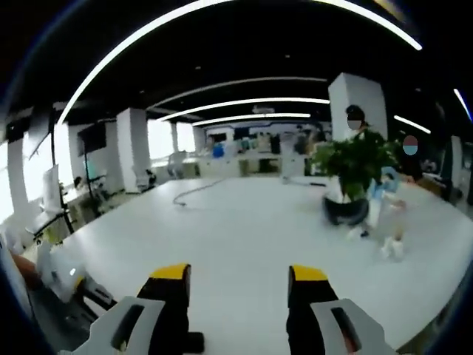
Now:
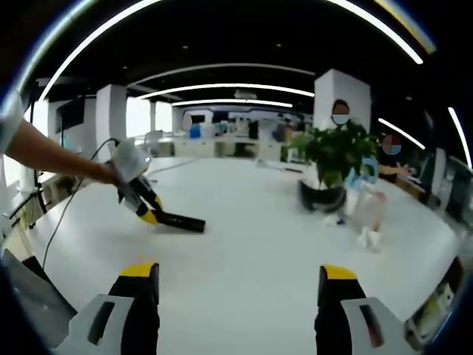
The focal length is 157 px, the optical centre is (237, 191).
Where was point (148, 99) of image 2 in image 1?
[169, 120]
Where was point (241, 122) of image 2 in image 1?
[262, 137]
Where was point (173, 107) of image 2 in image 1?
[194, 127]
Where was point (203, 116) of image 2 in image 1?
[224, 134]
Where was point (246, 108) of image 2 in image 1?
[265, 122]
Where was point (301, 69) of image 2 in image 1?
[313, 77]
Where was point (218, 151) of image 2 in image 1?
[242, 169]
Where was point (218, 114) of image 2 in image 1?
[239, 131]
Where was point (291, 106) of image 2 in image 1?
[309, 115]
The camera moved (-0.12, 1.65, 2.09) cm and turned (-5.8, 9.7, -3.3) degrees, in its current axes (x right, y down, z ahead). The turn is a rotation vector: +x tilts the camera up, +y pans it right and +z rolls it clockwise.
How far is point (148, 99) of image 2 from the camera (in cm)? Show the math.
Same point in image 1: (169, 120)
Lens distortion: too large to triangulate
Depth by eye ≈ 439.4 cm
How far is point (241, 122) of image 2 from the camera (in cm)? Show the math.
Same point in image 1: (262, 137)
Lens distortion: too large to triangulate
Depth by eye ≈ 478.2 cm
